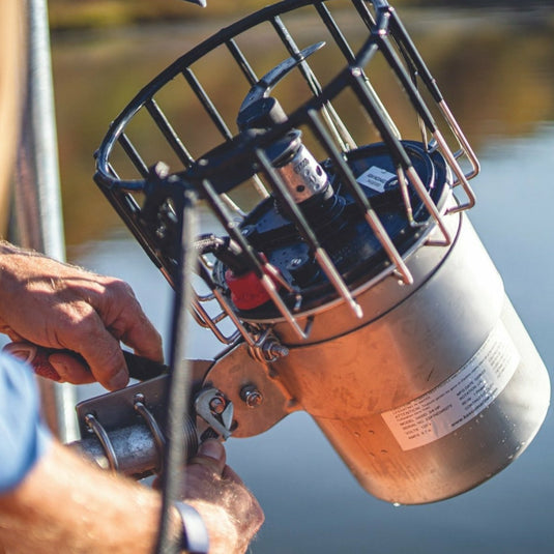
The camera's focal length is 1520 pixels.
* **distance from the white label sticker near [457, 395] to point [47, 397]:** 1.7 feet
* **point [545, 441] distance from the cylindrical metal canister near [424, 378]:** 2.1 feet
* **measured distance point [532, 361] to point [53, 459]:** 1.5 feet
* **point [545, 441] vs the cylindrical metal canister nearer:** The cylindrical metal canister
